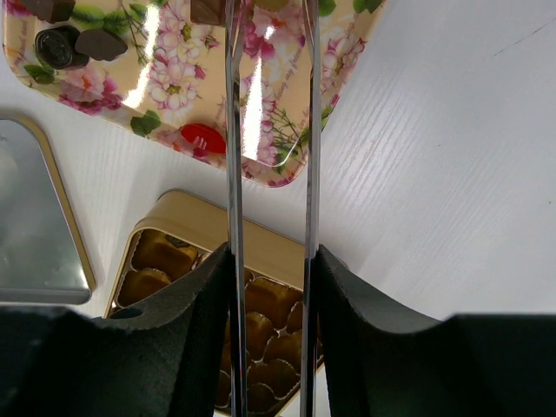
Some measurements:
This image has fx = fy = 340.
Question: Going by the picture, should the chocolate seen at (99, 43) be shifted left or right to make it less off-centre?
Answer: right

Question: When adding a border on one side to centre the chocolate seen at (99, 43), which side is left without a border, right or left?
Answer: right

